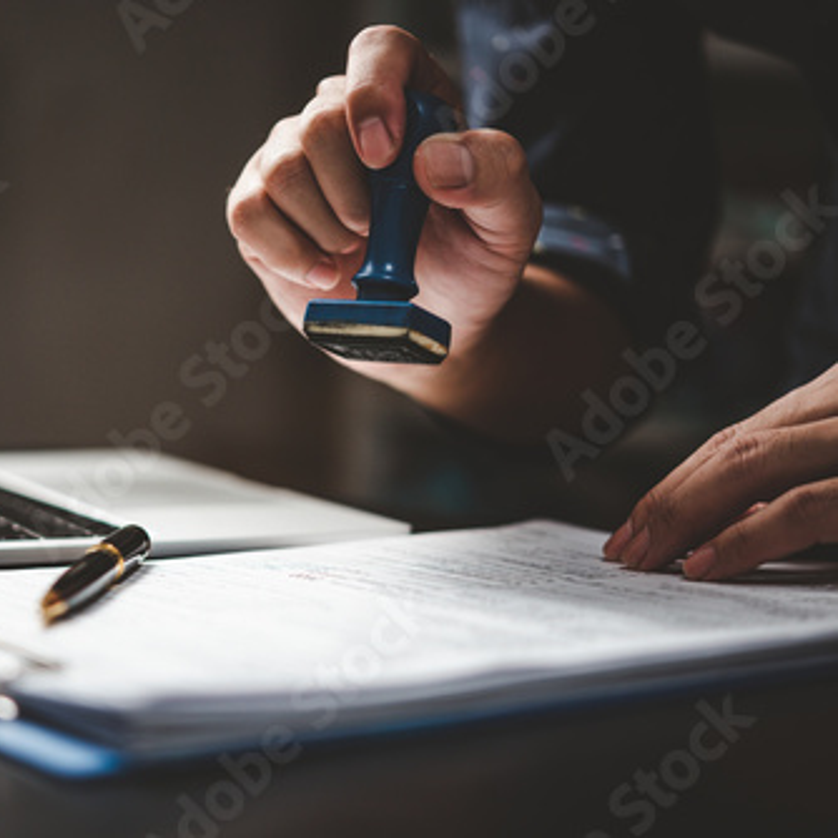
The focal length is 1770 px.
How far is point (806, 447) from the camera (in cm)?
77.5
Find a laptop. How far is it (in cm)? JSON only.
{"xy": [51, 510], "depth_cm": 86.4}
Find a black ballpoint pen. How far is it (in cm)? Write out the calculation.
Position in the image: (96, 573)
Edges: (43, 615), (146, 533)
Size in pixels = √((146 − 43)² + (615 − 533)²) = 132 px
Real size ≈ 5.2 cm
Distance from the camera = focal length × real size / size in pixels = 1770 × 5.2 / 132 = 69.7 cm
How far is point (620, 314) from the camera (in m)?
1.081
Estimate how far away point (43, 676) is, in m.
0.594
